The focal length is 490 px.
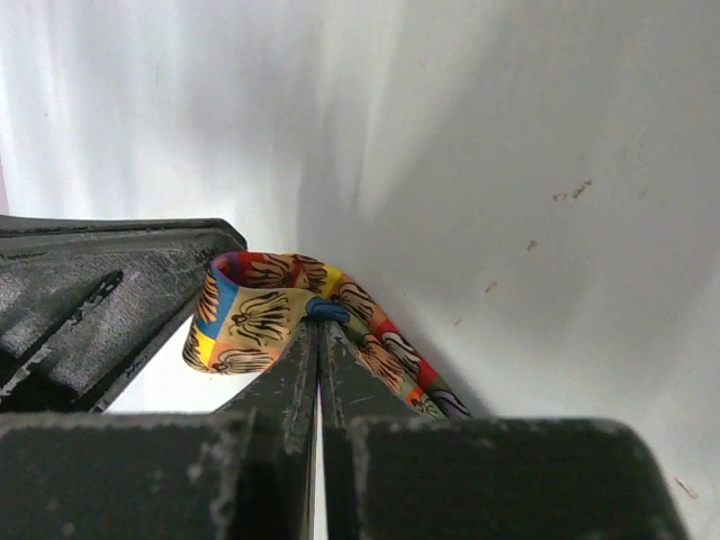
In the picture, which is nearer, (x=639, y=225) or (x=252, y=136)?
(x=639, y=225)

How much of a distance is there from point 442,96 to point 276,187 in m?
0.070

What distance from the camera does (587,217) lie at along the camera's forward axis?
0.339ft

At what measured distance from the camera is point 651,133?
93 mm

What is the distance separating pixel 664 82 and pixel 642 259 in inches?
1.28

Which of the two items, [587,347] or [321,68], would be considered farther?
[321,68]

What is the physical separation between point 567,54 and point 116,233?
0.119 metres

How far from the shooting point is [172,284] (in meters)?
0.138

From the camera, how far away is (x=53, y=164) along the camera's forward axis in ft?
1.047

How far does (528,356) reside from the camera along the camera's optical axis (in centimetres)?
11.9

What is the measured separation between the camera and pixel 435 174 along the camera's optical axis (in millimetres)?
124

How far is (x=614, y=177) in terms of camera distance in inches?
3.87

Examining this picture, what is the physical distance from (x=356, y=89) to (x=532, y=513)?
123 mm

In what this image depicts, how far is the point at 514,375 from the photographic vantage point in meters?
0.123

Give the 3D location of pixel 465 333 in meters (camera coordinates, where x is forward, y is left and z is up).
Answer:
(0.130, -0.027, -0.017)

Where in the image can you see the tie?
(272, 316)

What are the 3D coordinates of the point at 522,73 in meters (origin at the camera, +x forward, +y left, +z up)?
(0.105, -0.034, 0.041)
